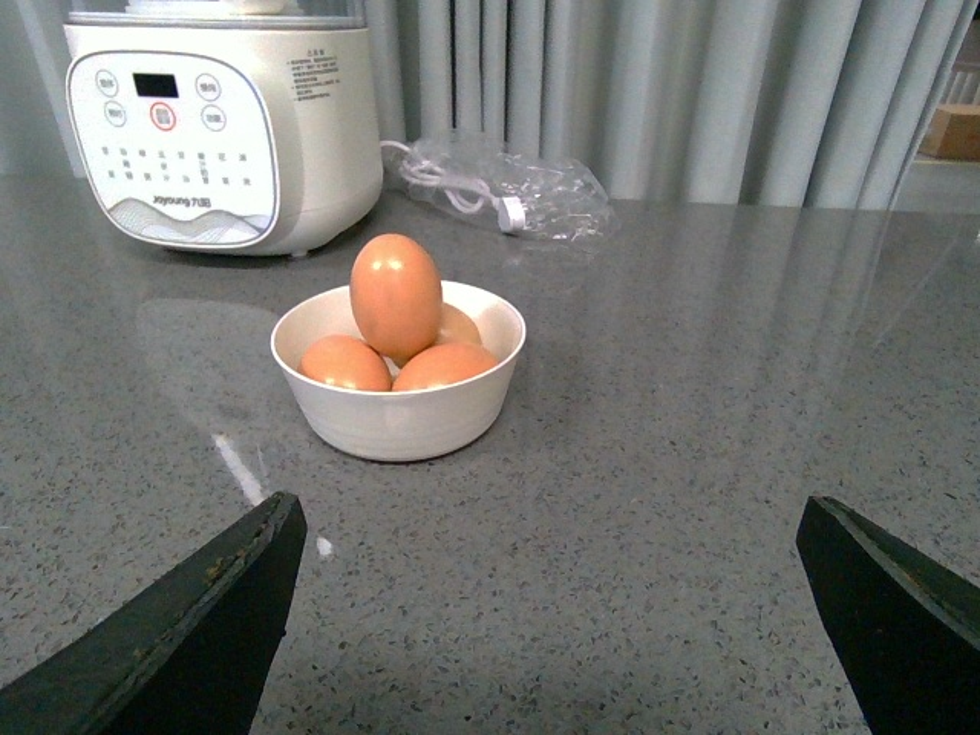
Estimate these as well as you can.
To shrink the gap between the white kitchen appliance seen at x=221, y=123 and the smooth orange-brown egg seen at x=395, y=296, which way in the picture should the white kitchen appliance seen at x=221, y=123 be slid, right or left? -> right
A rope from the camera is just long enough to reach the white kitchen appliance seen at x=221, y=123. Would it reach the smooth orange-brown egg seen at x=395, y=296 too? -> yes
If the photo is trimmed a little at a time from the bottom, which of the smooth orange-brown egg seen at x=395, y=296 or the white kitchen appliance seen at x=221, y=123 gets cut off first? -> the smooth orange-brown egg
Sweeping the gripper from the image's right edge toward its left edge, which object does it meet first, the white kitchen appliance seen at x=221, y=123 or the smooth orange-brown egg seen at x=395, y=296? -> the smooth orange-brown egg
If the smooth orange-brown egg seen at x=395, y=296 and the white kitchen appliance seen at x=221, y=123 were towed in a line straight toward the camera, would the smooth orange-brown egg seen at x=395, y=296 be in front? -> yes
